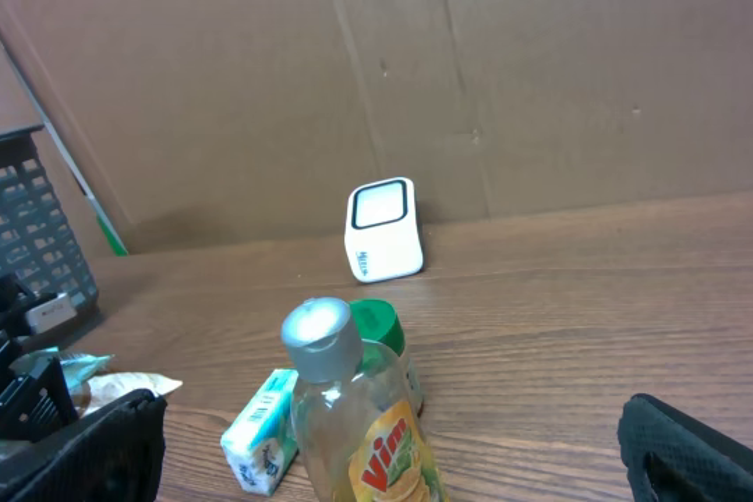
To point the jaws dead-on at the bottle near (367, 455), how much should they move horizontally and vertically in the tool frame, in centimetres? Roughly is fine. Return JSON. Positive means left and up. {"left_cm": 2, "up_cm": -9}
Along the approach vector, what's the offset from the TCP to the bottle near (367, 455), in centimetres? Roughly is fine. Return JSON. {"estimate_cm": 7}
